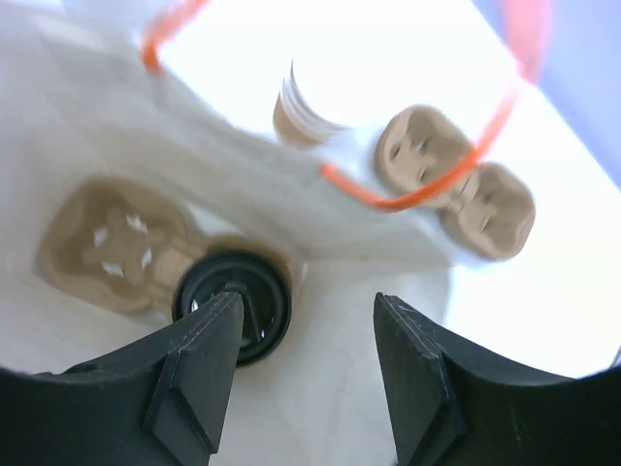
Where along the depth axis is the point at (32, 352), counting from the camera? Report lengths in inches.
13.2 inches
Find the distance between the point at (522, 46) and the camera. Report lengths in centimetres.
55.5 centimetres
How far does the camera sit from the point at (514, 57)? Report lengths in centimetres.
56.3 centimetres
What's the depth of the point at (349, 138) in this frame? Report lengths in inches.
18.0 inches
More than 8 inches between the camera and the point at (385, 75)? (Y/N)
Y
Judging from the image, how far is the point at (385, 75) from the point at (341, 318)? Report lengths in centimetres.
30.8 centimetres
